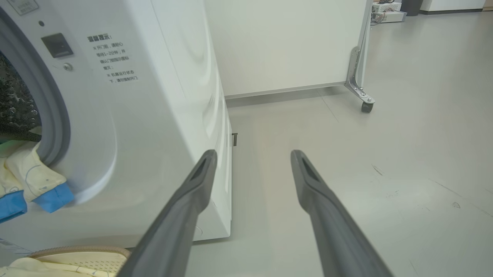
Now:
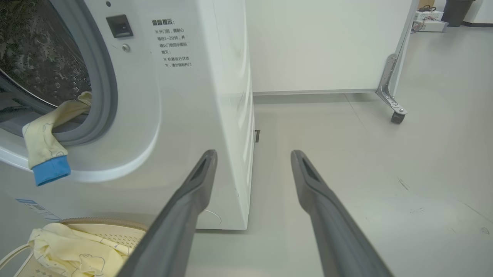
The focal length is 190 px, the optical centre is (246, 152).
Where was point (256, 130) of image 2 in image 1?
[233, 133]
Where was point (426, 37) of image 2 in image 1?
[388, 28]
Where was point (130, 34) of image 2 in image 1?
[70, 53]
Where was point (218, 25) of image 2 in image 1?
[166, 35]
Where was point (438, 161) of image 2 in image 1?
[408, 144]
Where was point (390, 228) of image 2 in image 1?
[369, 215]
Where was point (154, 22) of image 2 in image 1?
[90, 38]
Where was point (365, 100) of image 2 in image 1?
[335, 94]
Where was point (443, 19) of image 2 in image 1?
[401, 9]
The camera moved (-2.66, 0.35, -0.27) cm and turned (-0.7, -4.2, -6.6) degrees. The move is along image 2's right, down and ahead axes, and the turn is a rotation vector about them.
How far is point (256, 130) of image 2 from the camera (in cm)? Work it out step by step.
Match in image 1: (233, 133)
Lens distortion: small
Without the rotation = (233, 133) rotated by (0.7, 4.2, 6.6) degrees = (249, 130)
Parallax in x = 249 - 256 = -7 px, too small to triangulate
Estimated depth: about 81.9 cm
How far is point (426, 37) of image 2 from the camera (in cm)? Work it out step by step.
Match in image 1: (388, 28)
Lens distortion: too large to triangulate
Estimated depth: about 189.1 cm
